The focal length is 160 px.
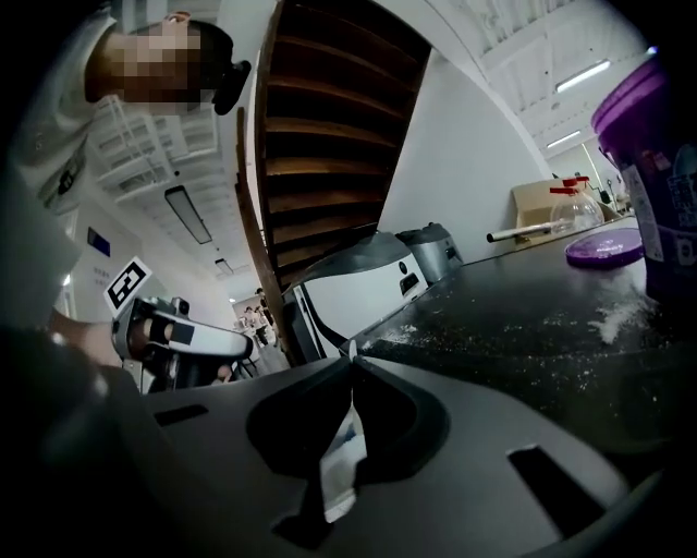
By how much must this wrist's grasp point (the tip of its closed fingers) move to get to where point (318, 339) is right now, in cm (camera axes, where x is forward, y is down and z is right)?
(55.4, 20.9, -13.7)

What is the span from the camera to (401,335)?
24.0cm

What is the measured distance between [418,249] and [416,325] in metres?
0.889

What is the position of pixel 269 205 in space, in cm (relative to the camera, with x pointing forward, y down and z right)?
(108.8, -53.2, -61.6)

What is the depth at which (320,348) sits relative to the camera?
0.665 meters

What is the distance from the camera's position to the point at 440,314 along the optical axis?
252mm

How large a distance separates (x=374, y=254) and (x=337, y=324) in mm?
280

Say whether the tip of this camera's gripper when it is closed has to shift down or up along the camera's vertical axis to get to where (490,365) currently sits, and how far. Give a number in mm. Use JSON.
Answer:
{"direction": "down", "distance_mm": 21}

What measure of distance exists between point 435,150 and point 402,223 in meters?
0.778

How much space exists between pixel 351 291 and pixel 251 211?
59.16 inches

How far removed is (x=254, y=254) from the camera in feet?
4.706

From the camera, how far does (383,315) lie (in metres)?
0.524

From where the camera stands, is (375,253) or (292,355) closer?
(375,253)

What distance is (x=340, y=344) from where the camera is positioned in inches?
22.21

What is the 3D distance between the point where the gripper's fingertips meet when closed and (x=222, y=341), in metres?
0.116

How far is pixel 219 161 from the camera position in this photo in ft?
4.038

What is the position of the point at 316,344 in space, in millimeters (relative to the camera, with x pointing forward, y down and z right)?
(685, 297, -160)

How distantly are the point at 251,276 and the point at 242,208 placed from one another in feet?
11.733

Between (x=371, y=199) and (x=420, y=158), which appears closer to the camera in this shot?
(x=420, y=158)

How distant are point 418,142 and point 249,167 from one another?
1504 mm

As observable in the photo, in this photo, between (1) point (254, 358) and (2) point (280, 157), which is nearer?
(2) point (280, 157)

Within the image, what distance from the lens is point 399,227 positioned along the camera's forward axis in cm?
172.9

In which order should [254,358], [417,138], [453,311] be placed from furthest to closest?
[254,358]
[417,138]
[453,311]

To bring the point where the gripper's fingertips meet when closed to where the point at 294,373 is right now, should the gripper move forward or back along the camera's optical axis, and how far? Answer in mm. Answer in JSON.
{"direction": "back", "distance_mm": 30}

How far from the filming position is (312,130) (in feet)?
2.835

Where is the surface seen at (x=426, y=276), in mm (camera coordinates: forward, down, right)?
(1051, -6, 492)

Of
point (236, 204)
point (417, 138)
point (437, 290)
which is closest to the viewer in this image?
point (437, 290)
